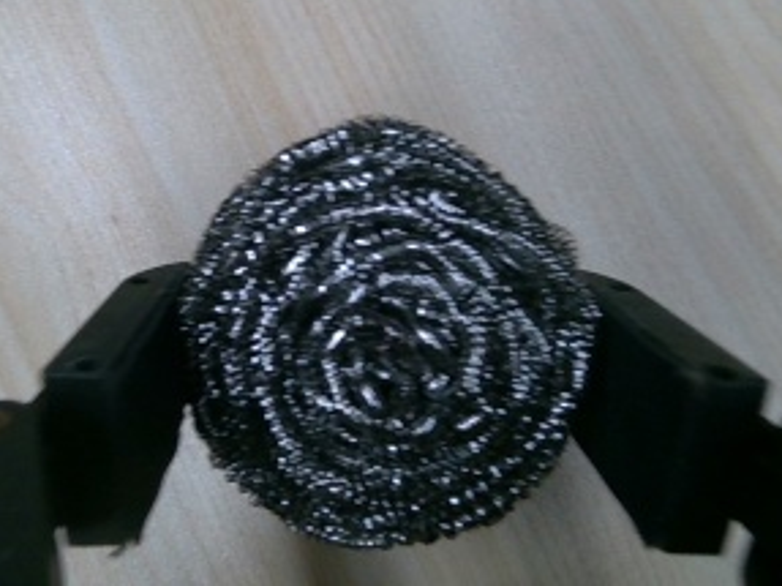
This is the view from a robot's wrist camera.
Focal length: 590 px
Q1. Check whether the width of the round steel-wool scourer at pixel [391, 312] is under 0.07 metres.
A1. Yes.

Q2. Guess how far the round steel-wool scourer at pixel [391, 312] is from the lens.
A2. 0.063 metres.

